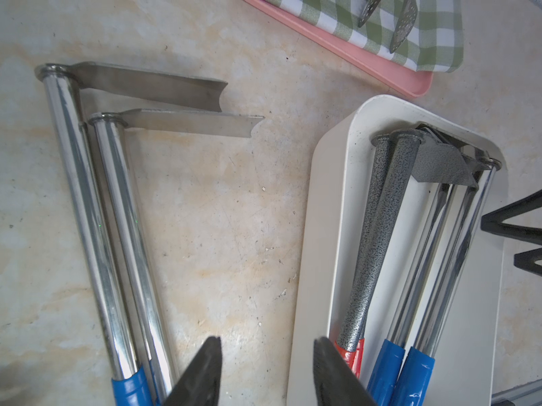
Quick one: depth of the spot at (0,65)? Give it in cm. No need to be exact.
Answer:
17 centimeters
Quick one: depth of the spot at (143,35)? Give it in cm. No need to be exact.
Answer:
21 centimeters
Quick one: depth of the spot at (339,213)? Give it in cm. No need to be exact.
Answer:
20 centimeters
